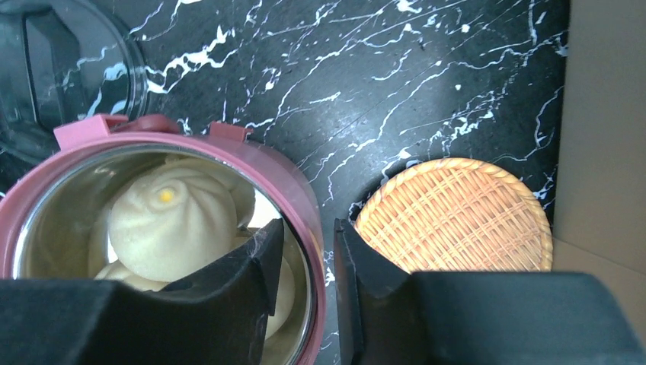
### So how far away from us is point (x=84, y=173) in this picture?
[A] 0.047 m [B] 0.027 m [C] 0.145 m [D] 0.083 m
[C]

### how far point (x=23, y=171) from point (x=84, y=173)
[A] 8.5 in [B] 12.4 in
[A]

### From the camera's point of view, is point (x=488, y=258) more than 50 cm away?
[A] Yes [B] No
[B]

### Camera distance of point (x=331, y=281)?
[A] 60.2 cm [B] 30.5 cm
[B]

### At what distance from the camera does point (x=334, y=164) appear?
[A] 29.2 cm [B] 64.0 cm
[A]

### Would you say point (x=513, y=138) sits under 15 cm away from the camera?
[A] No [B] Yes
[A]

